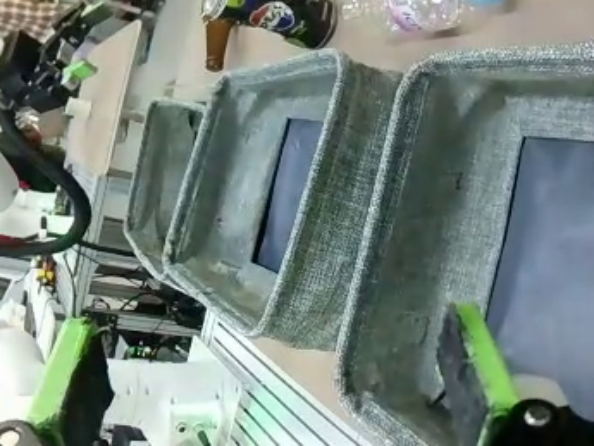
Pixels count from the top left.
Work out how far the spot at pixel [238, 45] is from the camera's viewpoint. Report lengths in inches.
About 33.9 in
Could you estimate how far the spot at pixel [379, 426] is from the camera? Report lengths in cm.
About 35.6 cm
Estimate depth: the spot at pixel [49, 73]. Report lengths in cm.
About 72.1 cm
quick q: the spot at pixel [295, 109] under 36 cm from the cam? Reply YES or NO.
NO
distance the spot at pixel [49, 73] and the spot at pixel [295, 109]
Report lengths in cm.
About 32.2 cm
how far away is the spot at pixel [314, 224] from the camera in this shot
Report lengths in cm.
About 42.3 cm
